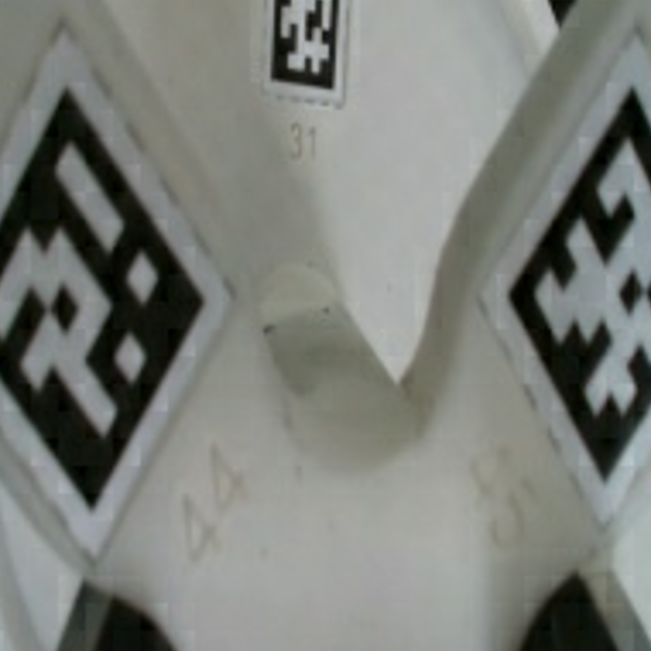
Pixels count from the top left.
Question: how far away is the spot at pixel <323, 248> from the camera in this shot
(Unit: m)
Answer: 0.177

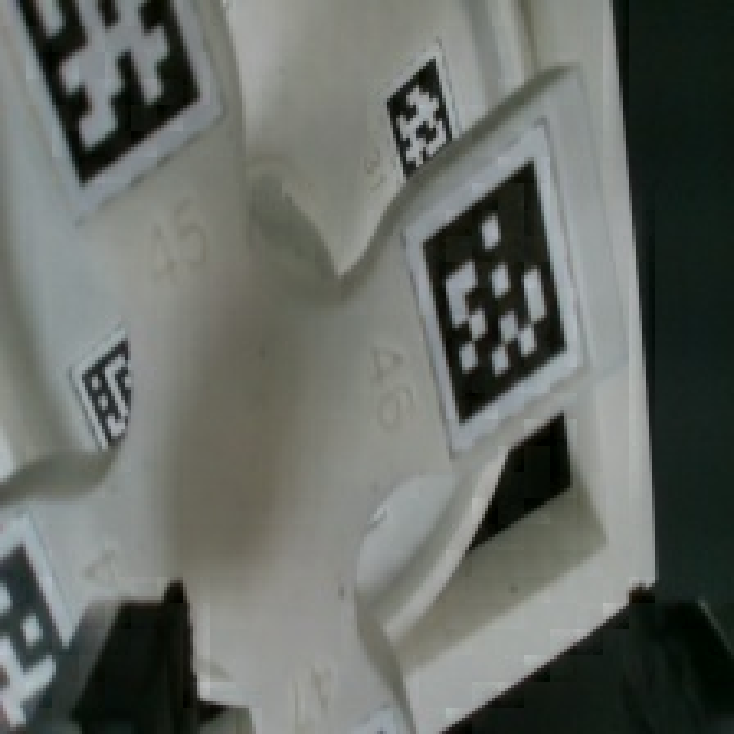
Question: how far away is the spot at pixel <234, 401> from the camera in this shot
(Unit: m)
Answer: 0.084

